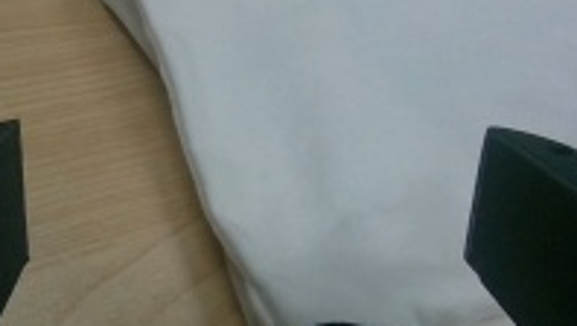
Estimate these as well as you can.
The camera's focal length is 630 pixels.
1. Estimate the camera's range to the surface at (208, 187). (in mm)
159mm
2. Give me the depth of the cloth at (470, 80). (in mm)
228mm
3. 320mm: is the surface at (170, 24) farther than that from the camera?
no
